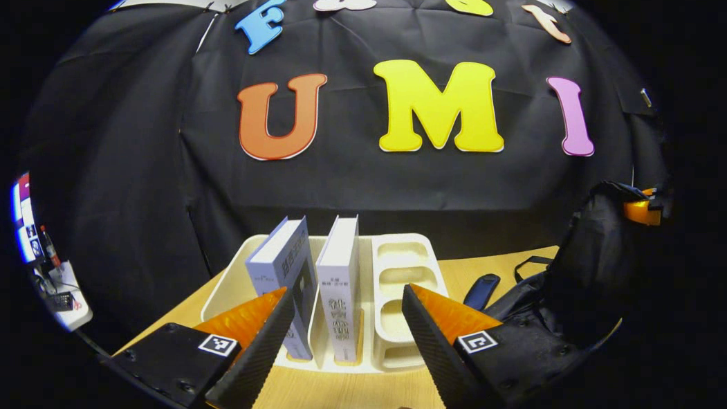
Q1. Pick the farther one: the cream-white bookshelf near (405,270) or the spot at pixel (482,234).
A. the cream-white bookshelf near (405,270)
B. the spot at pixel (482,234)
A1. B.

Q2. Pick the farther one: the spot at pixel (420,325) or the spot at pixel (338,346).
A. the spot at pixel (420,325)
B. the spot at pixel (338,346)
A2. B.

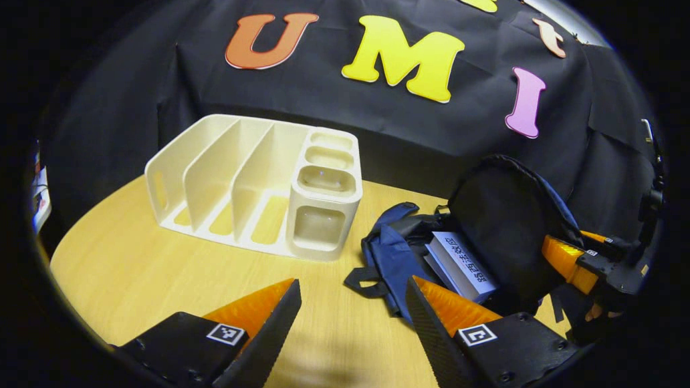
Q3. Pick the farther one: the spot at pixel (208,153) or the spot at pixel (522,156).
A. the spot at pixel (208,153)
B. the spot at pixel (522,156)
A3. B.

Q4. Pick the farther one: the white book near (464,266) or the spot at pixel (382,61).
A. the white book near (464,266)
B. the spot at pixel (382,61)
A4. B.

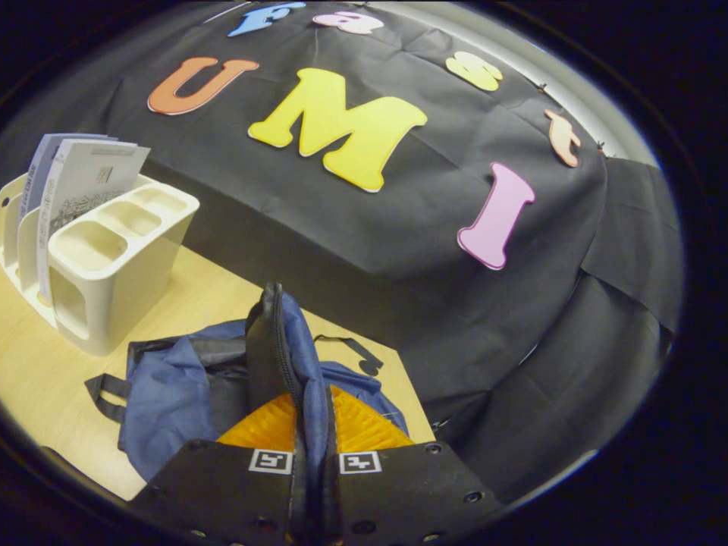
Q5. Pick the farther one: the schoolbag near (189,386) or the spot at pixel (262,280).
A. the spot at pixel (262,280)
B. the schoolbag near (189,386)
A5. A.

